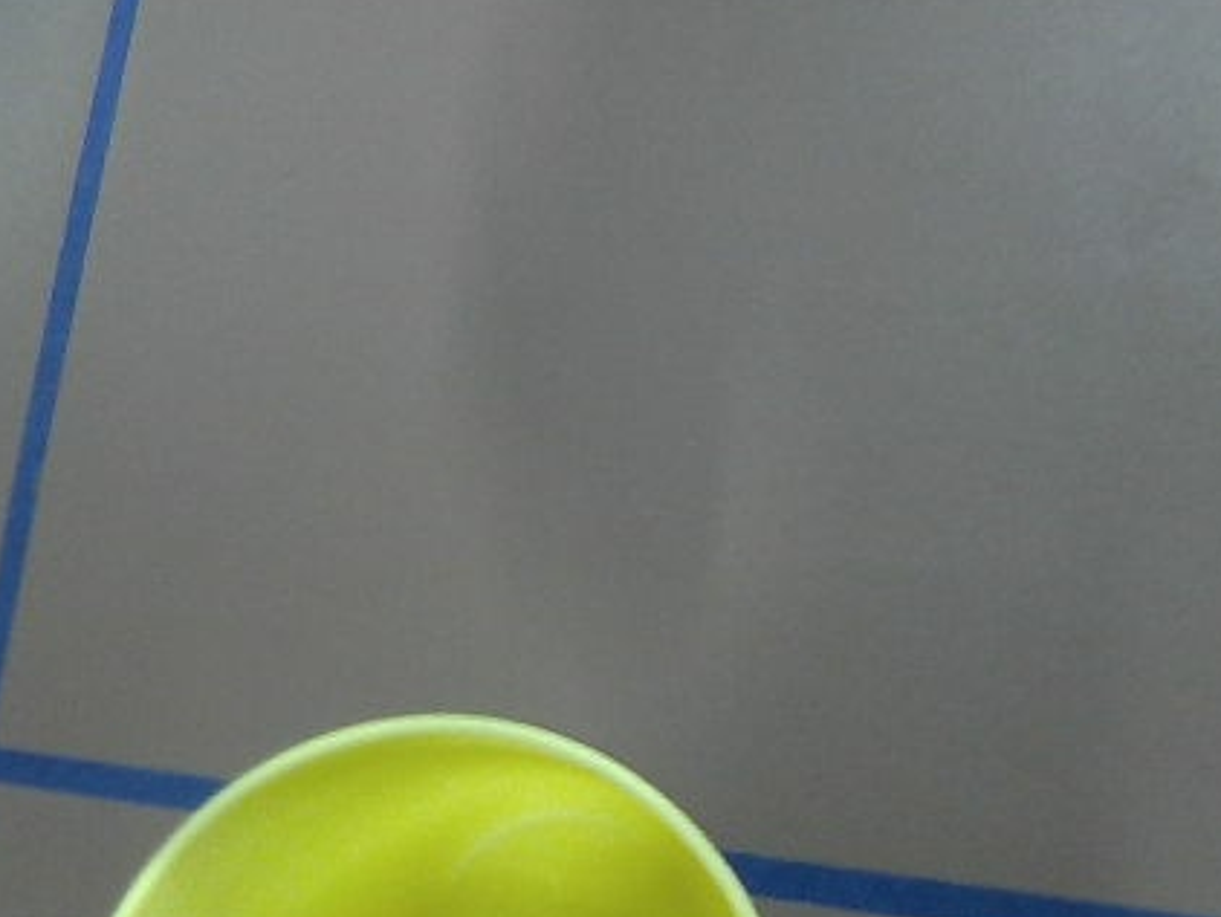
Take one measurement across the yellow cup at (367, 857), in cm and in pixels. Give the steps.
Actual size ≈ 7.4 cm
Endpoints: (154, 857), (721, 857)
Apparent size = 721 - 154 = 567 px
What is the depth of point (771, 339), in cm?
38.8
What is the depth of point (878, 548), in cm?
36.5
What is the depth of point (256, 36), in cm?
45.6
